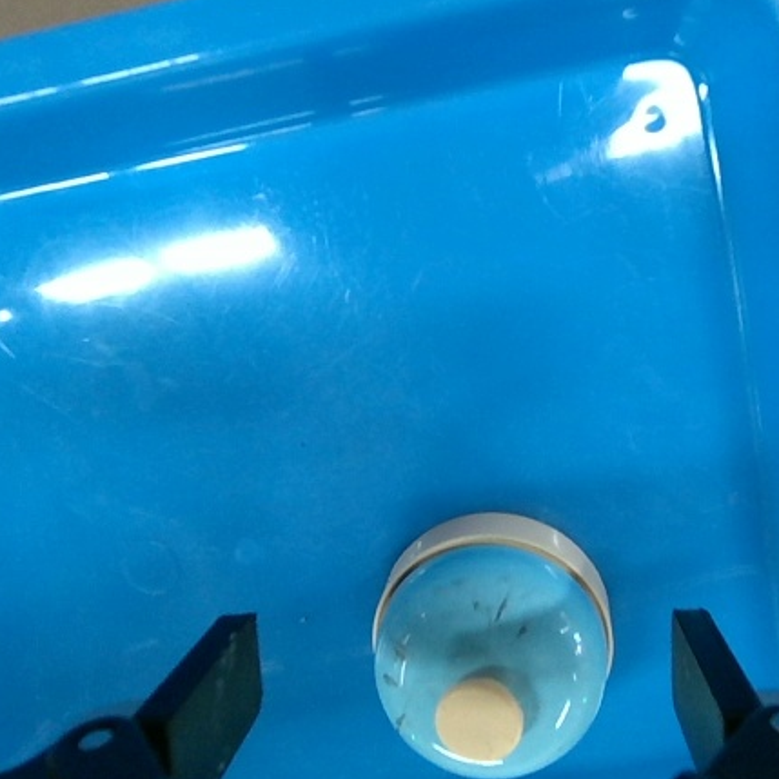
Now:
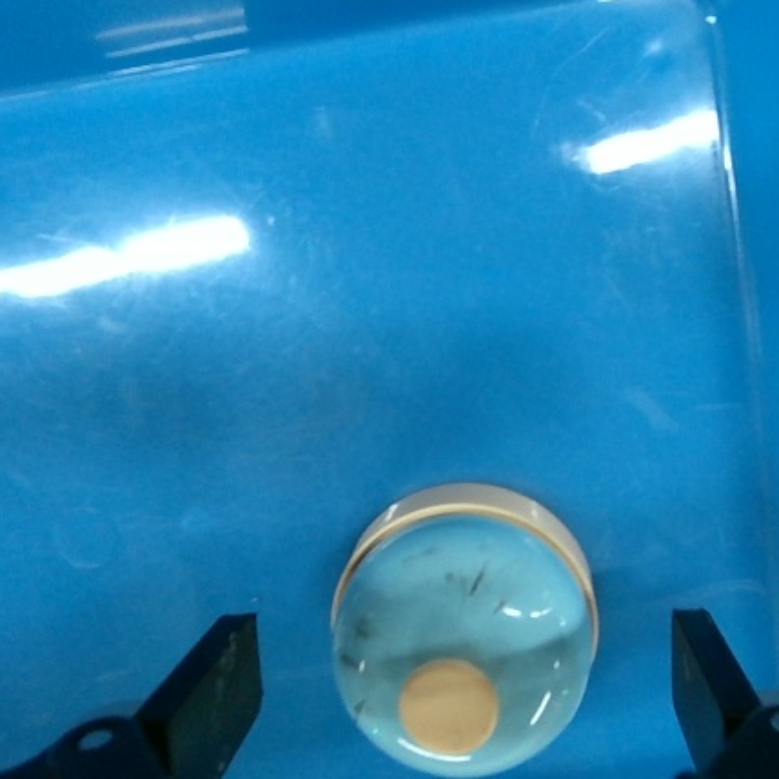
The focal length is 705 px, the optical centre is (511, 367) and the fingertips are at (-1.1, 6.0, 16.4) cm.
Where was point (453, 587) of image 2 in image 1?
[479, 613]
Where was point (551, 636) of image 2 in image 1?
[568, 652]
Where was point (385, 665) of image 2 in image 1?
[421, 682]
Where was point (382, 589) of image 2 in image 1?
[416, 615]
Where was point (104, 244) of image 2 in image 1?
[144, 277]
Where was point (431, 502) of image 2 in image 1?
[458, 532]
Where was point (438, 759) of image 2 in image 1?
[472, 764]
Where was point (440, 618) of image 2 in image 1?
[469, 641]
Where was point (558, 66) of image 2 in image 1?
[566, 119]
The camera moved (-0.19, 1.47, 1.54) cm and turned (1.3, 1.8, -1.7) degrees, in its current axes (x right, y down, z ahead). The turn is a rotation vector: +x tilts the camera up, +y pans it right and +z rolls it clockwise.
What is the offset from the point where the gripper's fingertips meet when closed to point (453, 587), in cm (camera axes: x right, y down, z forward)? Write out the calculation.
In image 1: (479, 613)
Lens distortion: small
Corrected for the turn = (479, 613) rotated by (-1.3, -1.8, 1.7) degrees = (449, 630)
Shift in y = 630 - 587 = 43 px
Pixels from centre = 630 - 367 = 263 px
Depth = (focal length * move down - pixels from centre * move ahead) / shift = (705 * 1.47 - 263 * 1.54) / 43 = (1036.35 - 405.02) / 43 = 631.33 / 43 = 14.7 cm
Right of the camera = (x - centre x) * depth / focal length = (453 - 511) * 14.7 / 705 = -1.2 cm
Down from the camera = (y - centre y) * depth / focal length = (587 - 367) * 14.7 / 705 = 4.6 cm
Offset = (right, down, depth) - fingertips = (-1.2, 4.6, 14.7) - (-1.1, 6.0, 16.4) = (-0.1, -1.4, -1.7) cm
Between the fingers? maybe
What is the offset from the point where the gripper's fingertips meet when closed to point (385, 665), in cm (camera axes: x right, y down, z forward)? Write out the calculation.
In image 1: (421, 682)
Lens distortion: small
Corrected for the turn = (421, 682) rotated by (-1.3, -1.8, 1.7) degrees = (388, 700)
Shift in y = 700 - 665 = 35 px
Pixels from centre = 700 - 367 = 333 px
Depth = (focal length * move down - pixels from centre * move ahead) / shift = (705 * 1.47 - 333 * 1.54) / 35 = (1036.35 - 512.82) / 35 = 523.53 / 35 = 15.0 cm
Right of the camera = (x - centre x) * depth / focal length = (385 - 511) * 15.0 / 705 = -2.7 cm
Down from the camera = (y - centre y) * depth / focal length = (665 - 367) * 15.0 / 705 = 6.3 cm
Offset = (right, down, depth) - fingertips = (-2.7, 6.3, 15.0) - (-1.1, 6.0, 16.4) = (-1.6, 0.3, -1.4) cm
Between the fingers? yes
